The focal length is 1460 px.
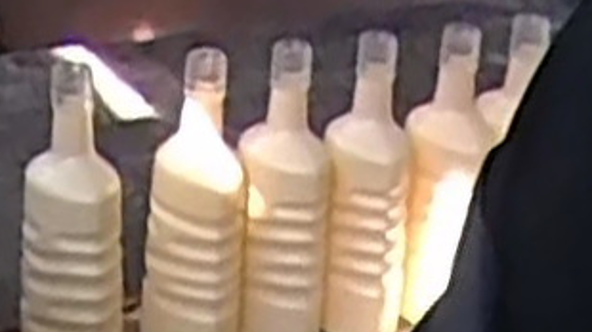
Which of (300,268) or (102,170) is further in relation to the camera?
(300,268)

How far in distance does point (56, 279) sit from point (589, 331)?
2.900 feet

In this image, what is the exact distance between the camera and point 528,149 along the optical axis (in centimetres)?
29.7

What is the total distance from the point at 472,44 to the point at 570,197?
0.980 m

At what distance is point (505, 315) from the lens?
280mm

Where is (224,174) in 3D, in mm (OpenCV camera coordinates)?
(-57, 7, 1151)

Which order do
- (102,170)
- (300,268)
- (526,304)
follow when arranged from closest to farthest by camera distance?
(526,304)
(102,170)
(300,268)

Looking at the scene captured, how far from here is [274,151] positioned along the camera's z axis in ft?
3.780

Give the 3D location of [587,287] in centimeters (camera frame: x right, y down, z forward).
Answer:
(5.1, 2.1, 26.0)

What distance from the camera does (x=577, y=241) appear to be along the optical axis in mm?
267

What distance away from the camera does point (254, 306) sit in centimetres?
117.7

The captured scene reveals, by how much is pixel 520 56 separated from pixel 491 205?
99.2 centimetres

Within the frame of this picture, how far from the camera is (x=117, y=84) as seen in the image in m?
1.740

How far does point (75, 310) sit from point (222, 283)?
121 mm

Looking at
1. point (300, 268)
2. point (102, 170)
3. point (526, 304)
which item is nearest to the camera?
point (526, 304)

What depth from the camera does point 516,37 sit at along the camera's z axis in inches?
49.24

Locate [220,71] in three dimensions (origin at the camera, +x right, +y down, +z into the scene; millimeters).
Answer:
(-58, -73, 1124)

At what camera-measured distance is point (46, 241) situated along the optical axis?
1088mm

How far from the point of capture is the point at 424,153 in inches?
48.33

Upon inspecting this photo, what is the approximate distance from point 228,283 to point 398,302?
0.170 meters

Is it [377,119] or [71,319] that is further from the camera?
[377,119]

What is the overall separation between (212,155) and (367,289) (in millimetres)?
194

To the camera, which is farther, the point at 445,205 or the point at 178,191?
the point at 445,205
